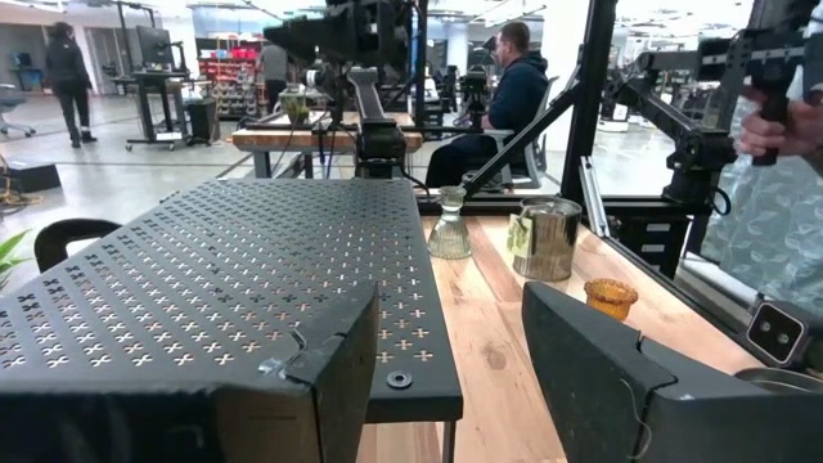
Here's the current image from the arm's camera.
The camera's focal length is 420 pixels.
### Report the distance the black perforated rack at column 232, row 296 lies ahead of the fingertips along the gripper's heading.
0.085 metres

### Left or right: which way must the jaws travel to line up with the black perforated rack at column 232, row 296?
Left

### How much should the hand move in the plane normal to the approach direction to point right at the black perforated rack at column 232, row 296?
Left by 0.100 metres and down by 0.043 metres

